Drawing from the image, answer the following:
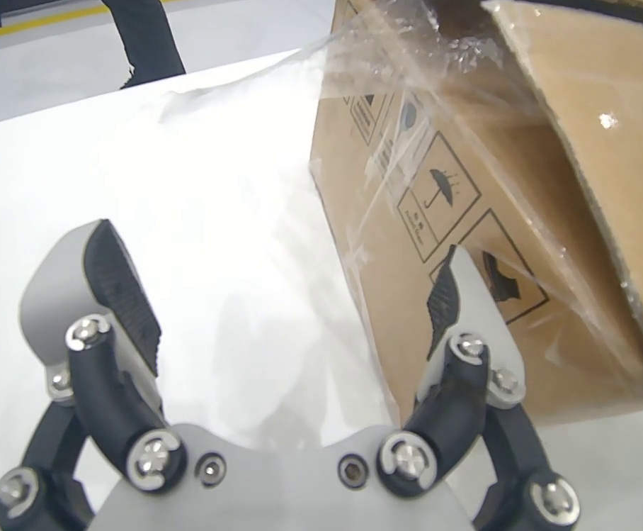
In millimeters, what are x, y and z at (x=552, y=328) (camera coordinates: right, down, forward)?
(62, 17, 98)

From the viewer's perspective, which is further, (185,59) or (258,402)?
(185,59)

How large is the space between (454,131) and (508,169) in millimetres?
23

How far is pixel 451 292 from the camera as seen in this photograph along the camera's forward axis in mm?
104

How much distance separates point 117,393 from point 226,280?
18.5cm

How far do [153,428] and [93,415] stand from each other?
12 millimetres

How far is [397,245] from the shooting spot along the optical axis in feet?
0.547

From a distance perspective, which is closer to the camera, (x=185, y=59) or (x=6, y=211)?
(x=6, y=211)

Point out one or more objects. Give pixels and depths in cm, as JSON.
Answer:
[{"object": "box wall", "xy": [442, 191], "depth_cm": 12.9}]

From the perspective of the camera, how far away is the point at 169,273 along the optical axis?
24.3cm

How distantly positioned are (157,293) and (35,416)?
0.333ft

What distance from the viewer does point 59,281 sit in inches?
2.93

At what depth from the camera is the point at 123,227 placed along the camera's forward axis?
0.832ft

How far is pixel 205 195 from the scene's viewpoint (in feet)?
0.920

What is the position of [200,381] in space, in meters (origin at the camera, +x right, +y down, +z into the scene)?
(-0.077, 0.074, 0.214)

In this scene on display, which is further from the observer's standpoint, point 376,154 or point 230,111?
point 230,111

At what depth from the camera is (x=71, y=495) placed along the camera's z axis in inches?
2.61

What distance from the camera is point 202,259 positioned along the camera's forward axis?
253 millimetres
